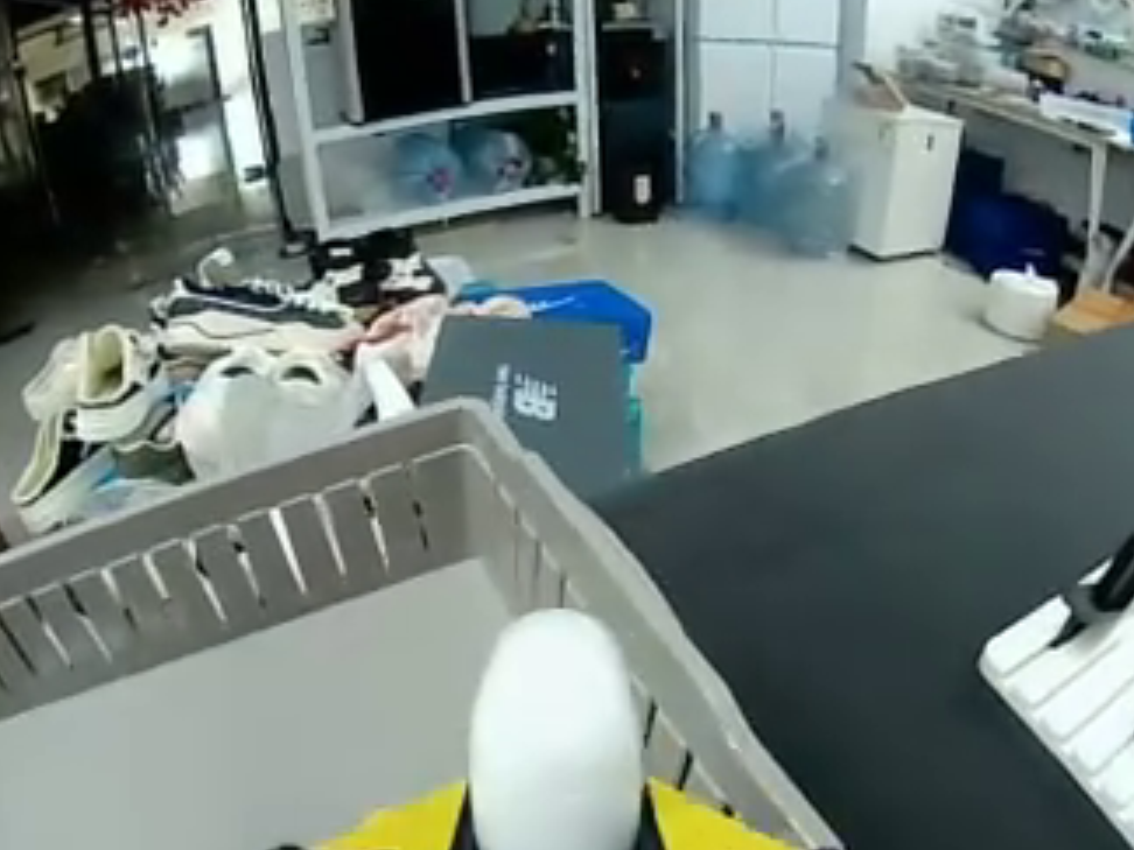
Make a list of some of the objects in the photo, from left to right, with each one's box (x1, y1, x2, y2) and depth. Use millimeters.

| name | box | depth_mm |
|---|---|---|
| white sneaker | [10, 413, 112, 535] | 758 |
| clear blue water bottle | [682, 112, 742, 220] | 2899 |
| white cabinet | [690, 38, 777, 136] | 2806 |
| white cabinet | [766, 45, 836, 140] | 2905 |
| clear blue water bottle | [780, 140, 854, 259] | 2487 |
| white cabinet | [833, 105, 962, 259] | 2337 |

